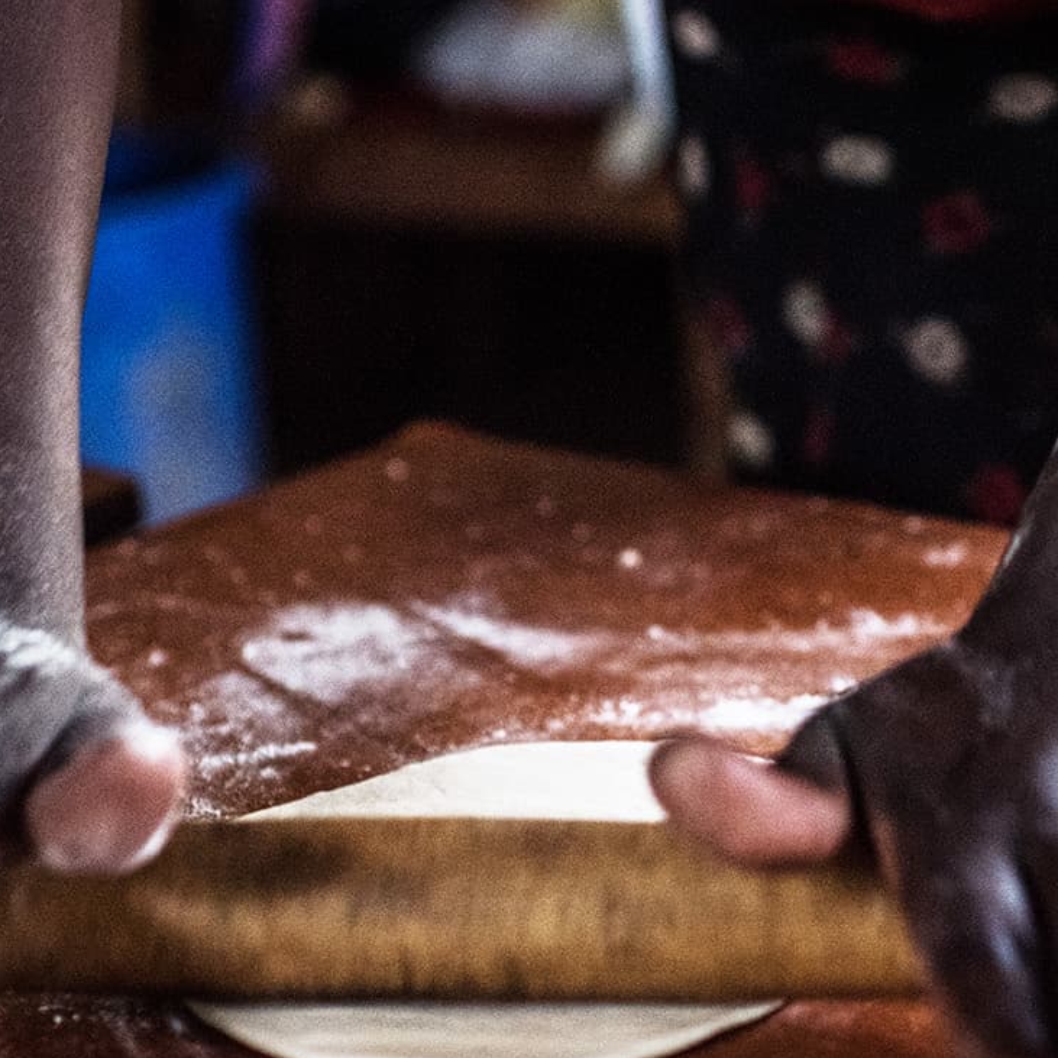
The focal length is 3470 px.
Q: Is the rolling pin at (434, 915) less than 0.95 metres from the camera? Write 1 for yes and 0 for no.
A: 1
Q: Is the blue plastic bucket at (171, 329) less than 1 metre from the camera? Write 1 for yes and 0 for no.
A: 0
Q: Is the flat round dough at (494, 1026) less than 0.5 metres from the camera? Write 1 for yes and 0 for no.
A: 0
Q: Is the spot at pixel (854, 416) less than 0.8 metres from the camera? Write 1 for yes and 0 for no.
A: 0
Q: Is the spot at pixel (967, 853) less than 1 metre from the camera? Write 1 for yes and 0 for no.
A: 1
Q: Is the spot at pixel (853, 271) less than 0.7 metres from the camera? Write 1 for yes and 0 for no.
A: 0
